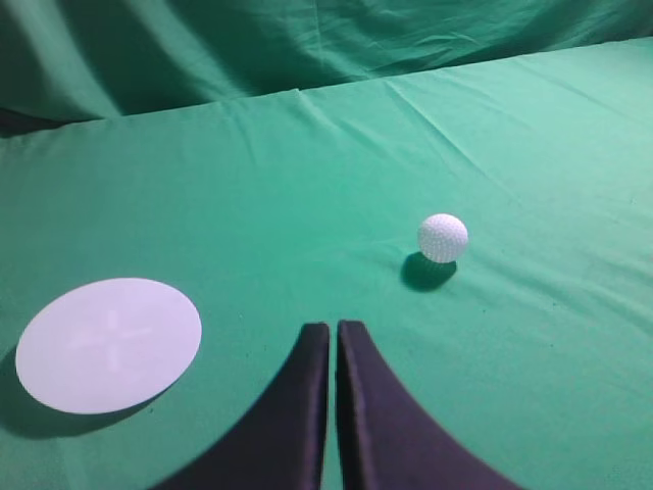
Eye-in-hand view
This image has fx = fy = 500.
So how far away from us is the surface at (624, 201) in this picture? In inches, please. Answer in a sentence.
That's 18.7 inches.
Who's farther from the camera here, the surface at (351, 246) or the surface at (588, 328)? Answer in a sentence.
It's the surface at (351, 246).
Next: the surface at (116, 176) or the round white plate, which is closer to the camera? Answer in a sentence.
Pretty sure it's the round white plate.
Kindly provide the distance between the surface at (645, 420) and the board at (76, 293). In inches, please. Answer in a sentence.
I can't tell, because I don't see any board.
